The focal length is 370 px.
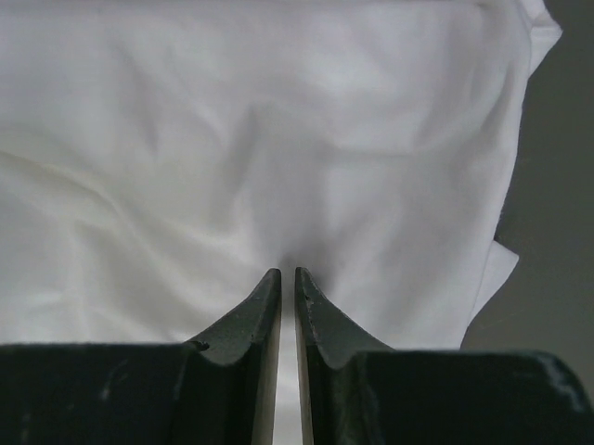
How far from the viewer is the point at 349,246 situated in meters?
0.141

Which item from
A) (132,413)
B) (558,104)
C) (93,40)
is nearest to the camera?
(132,413)

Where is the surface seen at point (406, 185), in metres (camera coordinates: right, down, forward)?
(0.040, -0.014, 0.131)

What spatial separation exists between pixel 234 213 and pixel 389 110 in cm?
6.7

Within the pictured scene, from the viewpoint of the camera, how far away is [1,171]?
0.449ft

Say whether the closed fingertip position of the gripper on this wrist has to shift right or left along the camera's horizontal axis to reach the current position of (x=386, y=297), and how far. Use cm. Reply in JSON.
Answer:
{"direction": "right", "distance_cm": 4.0}

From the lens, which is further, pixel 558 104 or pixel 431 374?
pixel 558 104

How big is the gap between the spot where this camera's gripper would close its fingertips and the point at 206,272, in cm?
3.3

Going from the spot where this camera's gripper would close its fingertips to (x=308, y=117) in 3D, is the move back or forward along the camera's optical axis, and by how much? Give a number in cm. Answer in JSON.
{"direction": "back", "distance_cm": 2.6}

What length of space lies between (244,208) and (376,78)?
6.5 centimetres

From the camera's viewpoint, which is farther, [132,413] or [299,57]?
[299,57]

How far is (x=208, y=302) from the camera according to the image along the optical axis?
154 mm

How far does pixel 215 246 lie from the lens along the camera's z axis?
0.145m

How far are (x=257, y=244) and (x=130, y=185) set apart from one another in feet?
0.175

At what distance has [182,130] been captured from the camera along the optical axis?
0.417ft

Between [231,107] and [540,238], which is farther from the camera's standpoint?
[540,238]

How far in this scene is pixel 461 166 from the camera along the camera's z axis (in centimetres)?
13.0

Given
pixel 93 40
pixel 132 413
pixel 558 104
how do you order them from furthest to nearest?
1. pixel 558 104
2. pixel 93 40
3. pixel 132 413

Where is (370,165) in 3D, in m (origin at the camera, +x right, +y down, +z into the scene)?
(0.026, -0.021, 0.129)

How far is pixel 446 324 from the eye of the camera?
0.153 metres

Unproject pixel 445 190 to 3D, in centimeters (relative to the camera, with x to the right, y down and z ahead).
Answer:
(5.4, -1.3, 13.2)

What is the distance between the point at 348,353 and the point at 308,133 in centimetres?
7.9

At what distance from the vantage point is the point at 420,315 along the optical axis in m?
0.151

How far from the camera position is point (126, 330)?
0.159 metres

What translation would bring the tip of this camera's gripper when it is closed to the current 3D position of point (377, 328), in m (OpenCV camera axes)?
(0.038, 0.023, 0.004)

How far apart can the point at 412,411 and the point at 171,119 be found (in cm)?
12.1

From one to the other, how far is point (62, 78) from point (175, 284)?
85 millimetres
